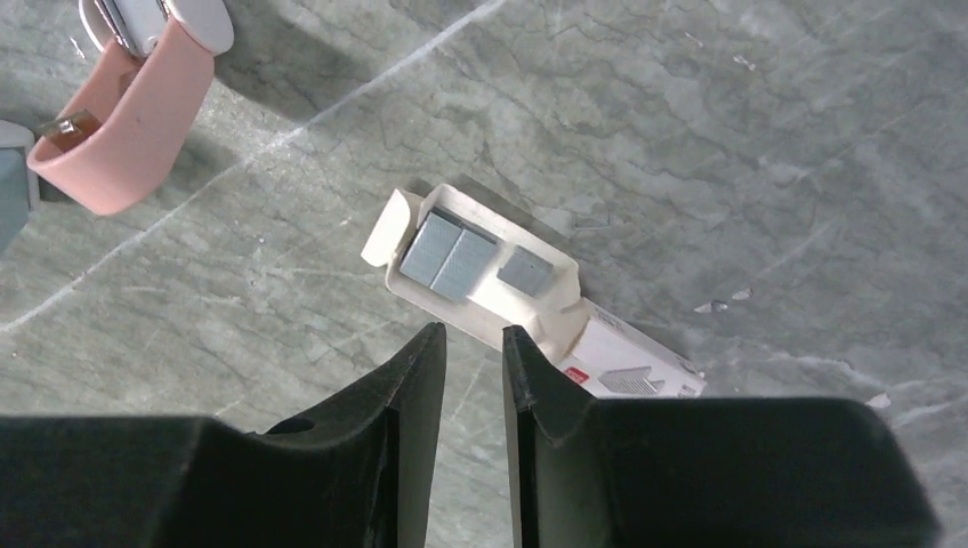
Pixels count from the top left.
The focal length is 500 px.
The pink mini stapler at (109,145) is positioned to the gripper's left.
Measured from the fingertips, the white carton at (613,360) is 2.0 inches away.
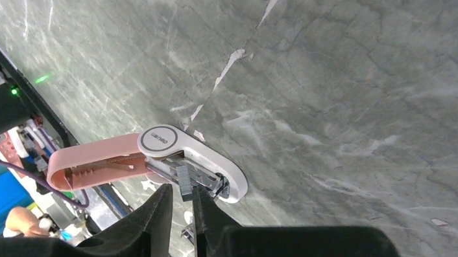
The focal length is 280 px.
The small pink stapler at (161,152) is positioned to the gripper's left.
